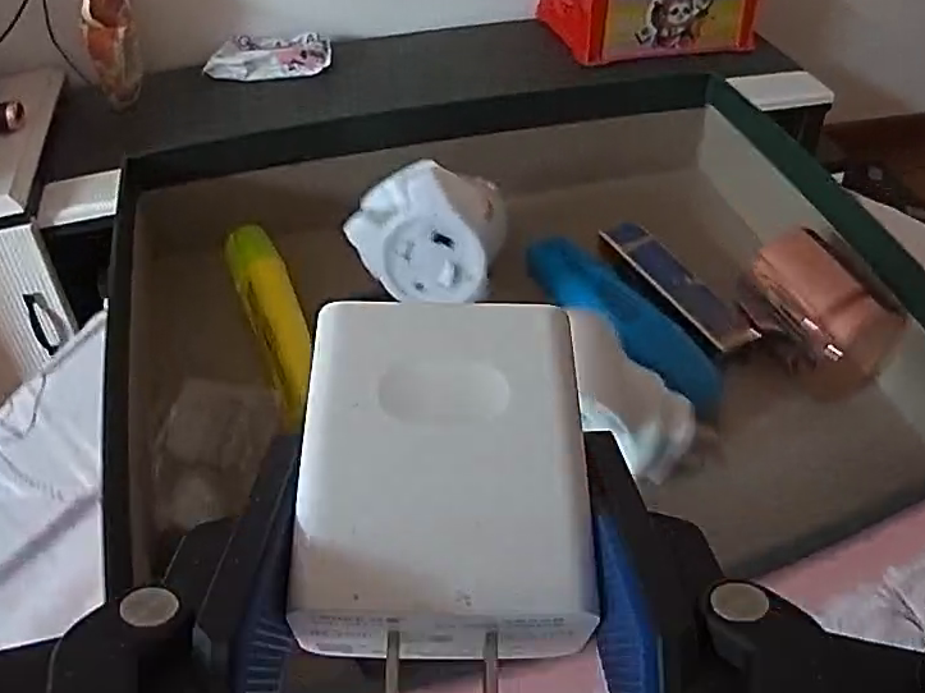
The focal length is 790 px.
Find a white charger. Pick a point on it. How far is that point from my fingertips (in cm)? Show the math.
Where the fingertips would meet: pixel (433, 457), depth ≈ 13.1 cm
White charger: pixel (442, 474), depth ≈ 9.8 cm
Ahead = object depth - fingertip depth = 9.8 - 13.1 = -3.3 cm
Right of the fingertips ≈ 0.1 cm
Down from the fingertips ≈ -0.6 cm
Straight-line distance = √(ahead² + right² + down²) = √((-3.3)² + 0.1² + (-0.6)²) = 3.4 cm
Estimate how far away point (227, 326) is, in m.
0.299
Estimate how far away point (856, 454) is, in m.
0.251
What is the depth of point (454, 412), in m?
0.104
